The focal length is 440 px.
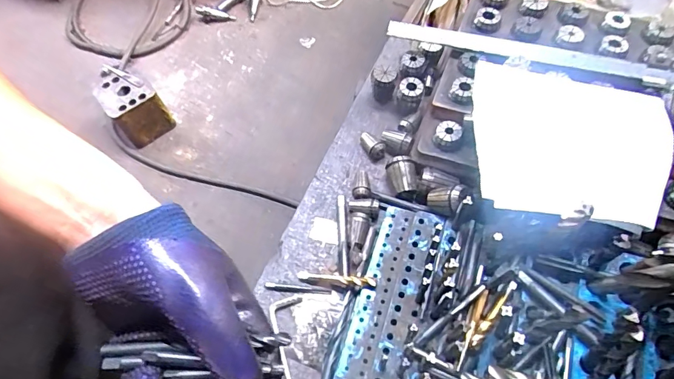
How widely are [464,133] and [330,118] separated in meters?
1.077

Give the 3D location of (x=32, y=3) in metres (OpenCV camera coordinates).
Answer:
(-1.311, -0.799, 1.910)

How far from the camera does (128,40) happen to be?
180.9cm

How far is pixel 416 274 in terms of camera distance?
0.419 m

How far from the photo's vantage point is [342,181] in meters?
0.495

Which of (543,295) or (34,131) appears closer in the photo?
(34,131)

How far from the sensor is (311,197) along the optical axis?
0.489 m

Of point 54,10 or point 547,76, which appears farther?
point 54,10

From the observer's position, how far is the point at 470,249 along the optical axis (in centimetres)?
41.3

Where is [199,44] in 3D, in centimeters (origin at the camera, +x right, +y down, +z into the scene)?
(-53.5, -56.3, 171.7)

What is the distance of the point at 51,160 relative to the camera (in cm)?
28.3

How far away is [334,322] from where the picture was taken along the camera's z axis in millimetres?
423

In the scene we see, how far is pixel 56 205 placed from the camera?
0.269 m

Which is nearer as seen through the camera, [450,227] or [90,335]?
[90,335]

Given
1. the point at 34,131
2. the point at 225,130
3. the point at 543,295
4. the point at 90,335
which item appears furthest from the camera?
the point at 225,130

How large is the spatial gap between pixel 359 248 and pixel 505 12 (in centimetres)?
31.2

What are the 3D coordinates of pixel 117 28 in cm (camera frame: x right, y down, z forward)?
(-91.2, -66.7, 184.0)

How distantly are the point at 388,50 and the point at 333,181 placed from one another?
198 mm

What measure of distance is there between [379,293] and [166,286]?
22.8 centimetres

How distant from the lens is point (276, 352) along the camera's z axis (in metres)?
0.278

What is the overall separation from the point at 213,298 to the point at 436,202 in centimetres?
26.2

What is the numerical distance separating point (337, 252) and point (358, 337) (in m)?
0.089

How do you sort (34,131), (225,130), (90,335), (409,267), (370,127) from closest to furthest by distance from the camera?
(34,131) → (90,335) → (409,267) → (370,127) → (225,130)
